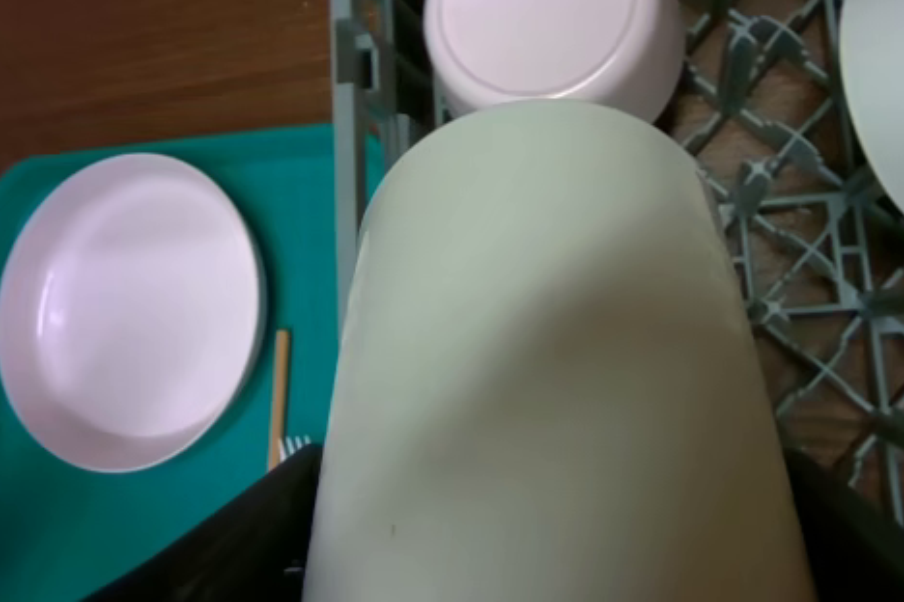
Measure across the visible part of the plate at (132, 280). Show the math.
True size ≈ 18.5 cm
Edge pixels: (129, 155), (129, 469)
Size in pixels = 469 − 155 = 314 px
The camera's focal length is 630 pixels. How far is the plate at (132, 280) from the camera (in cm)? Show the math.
Depth = focal length × true size ÷ size in pixels = 630 × 18.5 ÷ 314 = 37.1 cm
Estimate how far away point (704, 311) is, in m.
0.082
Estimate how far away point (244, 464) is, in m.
0.357
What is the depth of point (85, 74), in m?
0.423
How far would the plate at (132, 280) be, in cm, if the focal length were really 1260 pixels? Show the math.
Depth = focal length × true size ÷ size in pixels = 1260 × 18.5 ÷ 314 = 74.2 cm
